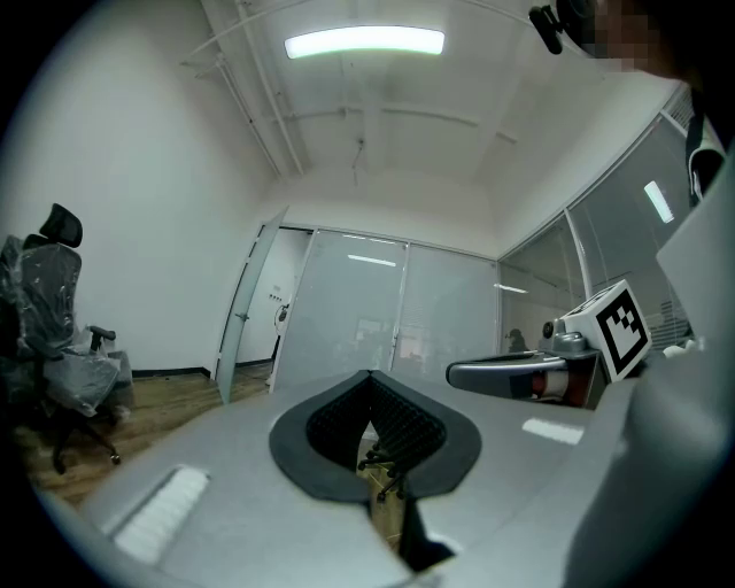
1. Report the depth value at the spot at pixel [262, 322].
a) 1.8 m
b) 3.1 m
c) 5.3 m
a
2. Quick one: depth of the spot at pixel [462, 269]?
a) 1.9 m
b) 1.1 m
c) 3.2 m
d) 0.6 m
a
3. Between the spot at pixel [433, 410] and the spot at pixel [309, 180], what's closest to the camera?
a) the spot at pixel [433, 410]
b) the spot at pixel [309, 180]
a
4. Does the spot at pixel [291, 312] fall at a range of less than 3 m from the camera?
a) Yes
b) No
a
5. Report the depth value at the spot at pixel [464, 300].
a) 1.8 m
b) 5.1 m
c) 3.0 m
a
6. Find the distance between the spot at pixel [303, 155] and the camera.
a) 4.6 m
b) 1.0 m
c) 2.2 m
c
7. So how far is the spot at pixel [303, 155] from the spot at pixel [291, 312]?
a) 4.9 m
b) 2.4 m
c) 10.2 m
b
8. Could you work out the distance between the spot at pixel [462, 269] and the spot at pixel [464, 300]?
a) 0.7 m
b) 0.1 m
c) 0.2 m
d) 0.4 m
d
